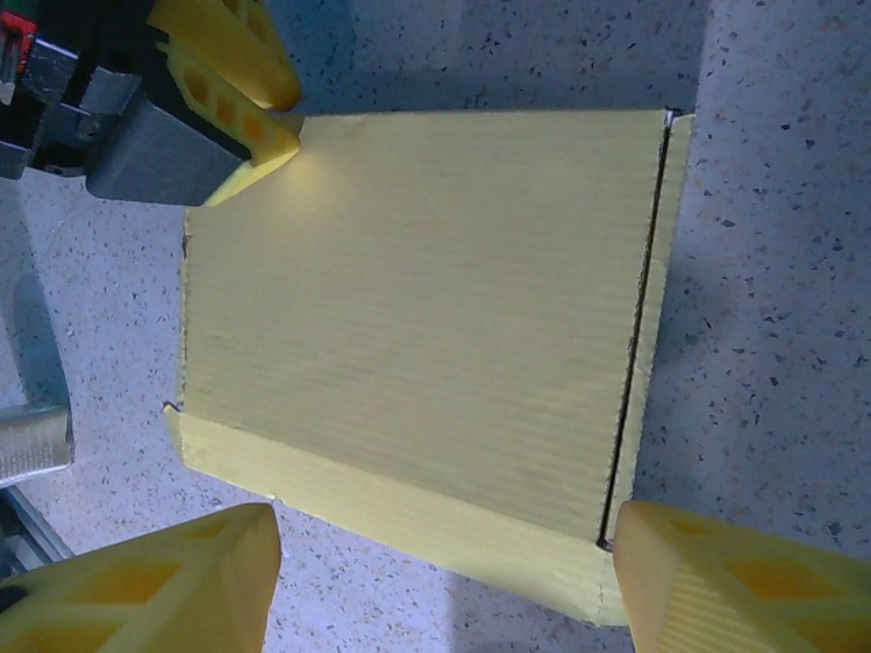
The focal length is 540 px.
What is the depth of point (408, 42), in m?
0.22
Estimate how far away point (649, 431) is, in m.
0.19
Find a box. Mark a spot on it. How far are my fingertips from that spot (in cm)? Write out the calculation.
Where the fingertips would meet: pixel (445, 529), depth: about 9.3 cm
Box: pixel (408, 299), depth: about 19.0 cm
Forward = object depth - fingertip depth = 19.0 - 9.3 = 9.7 cm
Right of the fingertips: about -1.2 cm
Down from the fingertips: about -4.6 cm
Straight-line distance = sqrt(forward^2 + right^2 + down^2) = sqrt(9.7^2 + (-1.2)^2 + (-4.6)^2) = 10.8 cm
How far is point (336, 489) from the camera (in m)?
0.21
